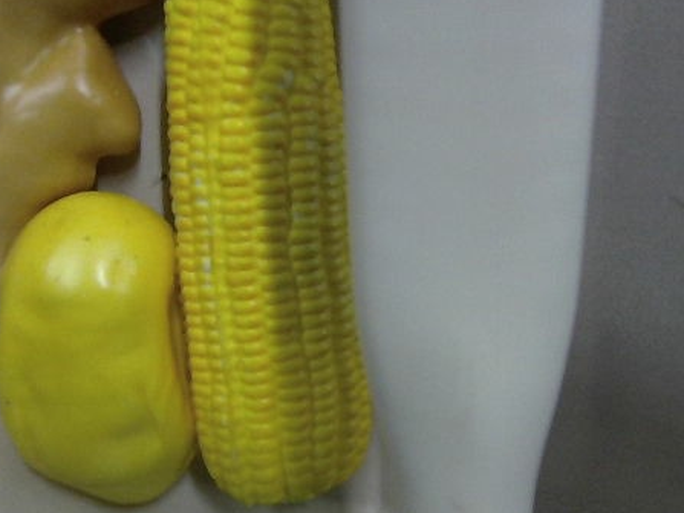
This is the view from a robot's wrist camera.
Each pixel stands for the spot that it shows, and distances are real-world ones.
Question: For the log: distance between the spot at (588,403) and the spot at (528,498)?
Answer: approximately 5.4 inches

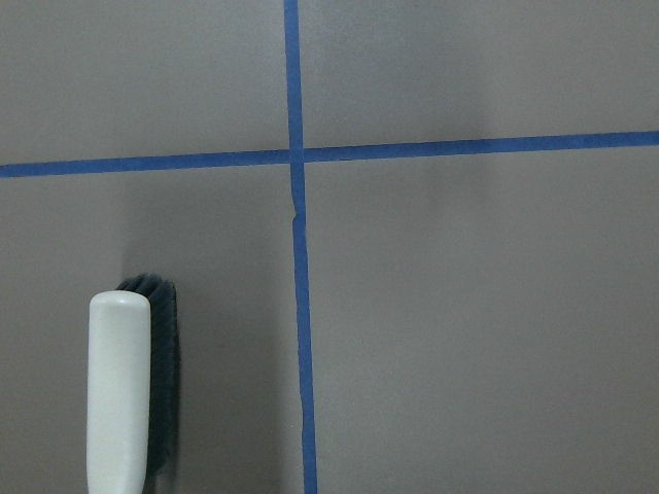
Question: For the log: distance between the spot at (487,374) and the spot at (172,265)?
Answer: approximately 9.7 inches

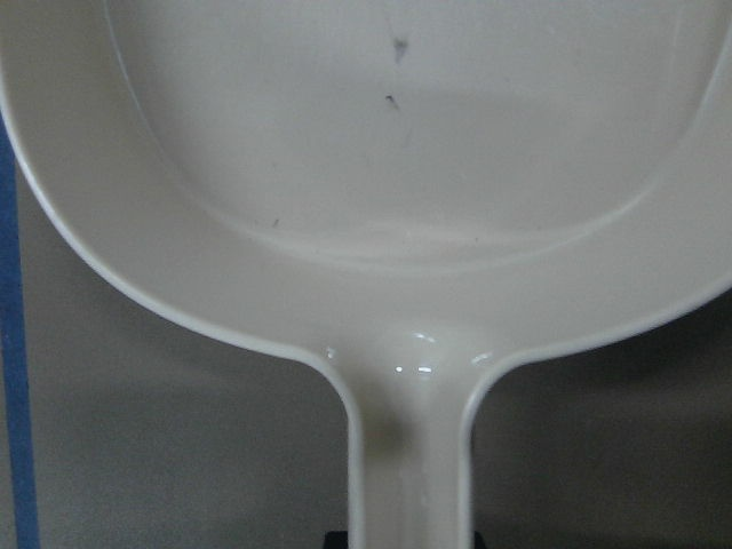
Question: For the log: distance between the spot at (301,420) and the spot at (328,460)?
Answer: approximately 0.8 inches

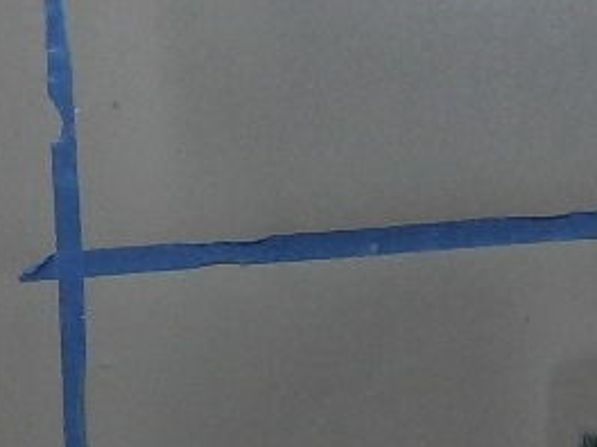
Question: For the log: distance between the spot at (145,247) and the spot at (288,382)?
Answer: approximately 2.8 inches

